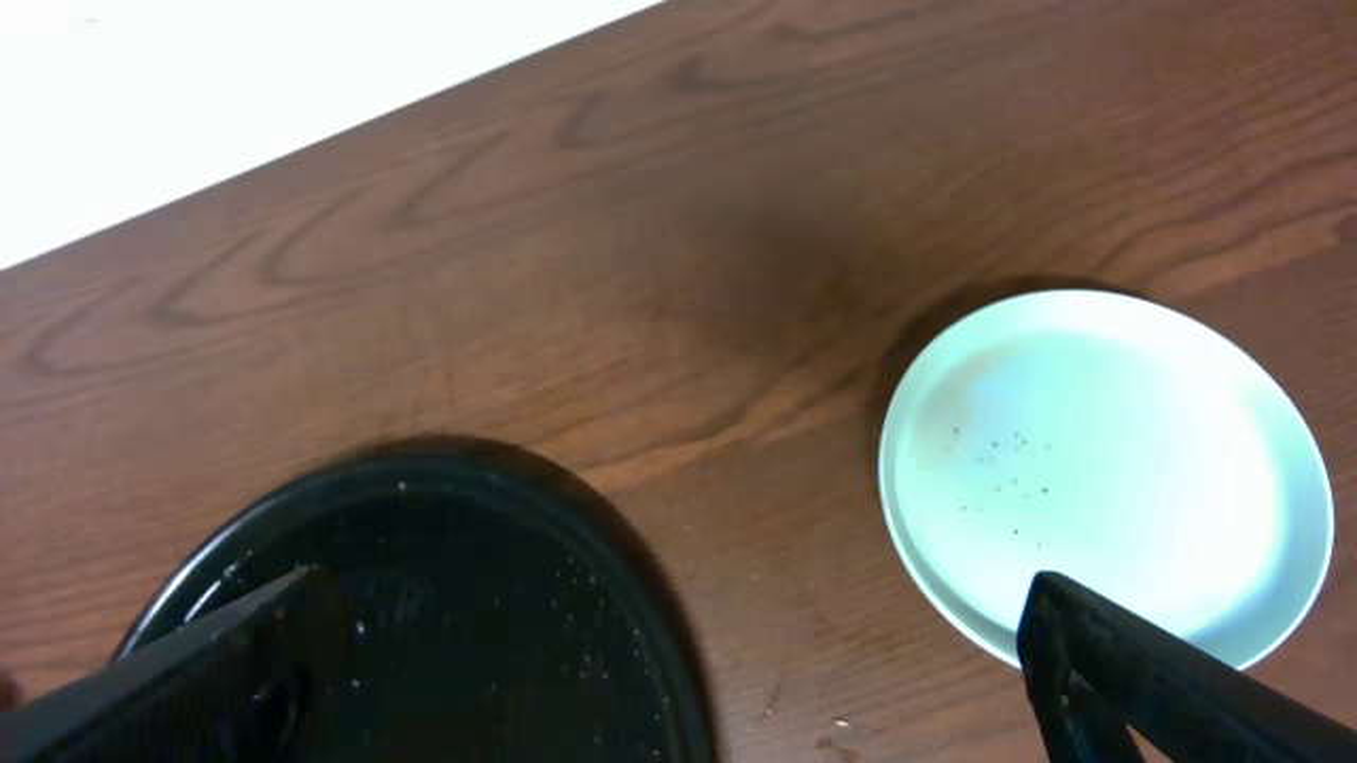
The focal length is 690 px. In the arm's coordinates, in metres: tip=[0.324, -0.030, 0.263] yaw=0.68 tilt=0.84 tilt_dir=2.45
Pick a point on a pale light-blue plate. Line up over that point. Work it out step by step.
Pale light-blue plate: at (1103, 467)
Spot straight below the gripper: (794, 654)
Offset right in the image ≈ 0.157 m
Offset up in the image ≈ 0.086 m
Image right, in the arm's axes = (cos(yaw), sin(yaw)) = (cos(0.68), sin(0.68)) = (0.778, 0.629)
Image up, in the arm's axes = (-sin(yaw), cos(yaw)) = (-0.629, 0.778)
Move = offset right × image right + offset up × image up = 0.157 × (0.778, 0.629) + 0.086 × (-0.629, 0.778) = (0.068, 0.166) m
New position = tip + move = (0.324, -0.030) + (0.068, 0.166) = (0.392, 0.136) m
Length of the move = √(0.068² + 0.166²) = 0.179 m
Lined up before moving (within 0.02 m)? 0.179 ≥ 0.02, so no
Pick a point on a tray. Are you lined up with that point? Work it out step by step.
Tray: at (427, 617)
Spot straight below the gripper: (794, 654)
Offset right in the image ≈ -0.200 m
Offset up in the image ≈ 0.018 m
Image right, in the arm's axes = (cos(yaw), sin(yaw)) = (cos(0.68), sin(0.68)) = (0.778, 0.629)
Image up, in the arm's axes = (-sin(yaw), cos(yaw)) = (-0.629, 0.778)
Move = offset right × image right + offset up × image up = -0.200 × (0.778, 0.629) + 0.018 × (-0.629, 0.778) = (-0.167, -0.112) m
New position = tip + move = (0.324, -0.030) + (-0.167, -0.112) = (0.157, -0.142) m
Length of the move = √((-0.167)² + (-0.112)²) = 0.201 m
Lined up (within 0.02 m)? 0.201 ≥ 0.02, so no
